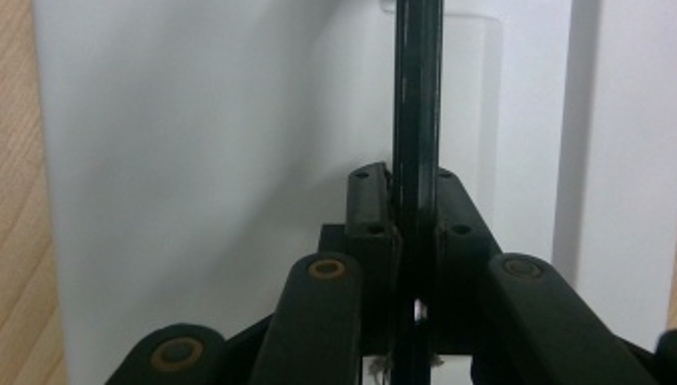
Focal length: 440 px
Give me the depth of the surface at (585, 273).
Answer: 0.153 m
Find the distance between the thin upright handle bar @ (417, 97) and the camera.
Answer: 0.081 m
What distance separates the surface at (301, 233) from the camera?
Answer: 0.144 m
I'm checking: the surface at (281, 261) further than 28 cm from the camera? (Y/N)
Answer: N
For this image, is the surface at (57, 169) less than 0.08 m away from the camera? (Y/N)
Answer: N
